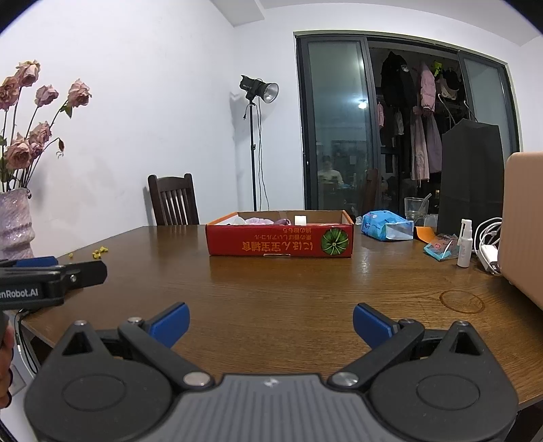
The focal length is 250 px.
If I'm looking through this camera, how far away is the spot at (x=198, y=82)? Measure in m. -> about 1.39 m
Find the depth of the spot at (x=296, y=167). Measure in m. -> about 2.03 m
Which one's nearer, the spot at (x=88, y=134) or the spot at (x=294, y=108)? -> the spot at (x=88, y=134)
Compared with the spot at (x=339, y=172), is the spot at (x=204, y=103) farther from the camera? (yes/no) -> no
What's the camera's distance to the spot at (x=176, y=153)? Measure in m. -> about 1.28 m
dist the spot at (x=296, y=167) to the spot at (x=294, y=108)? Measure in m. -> about 0.51 m
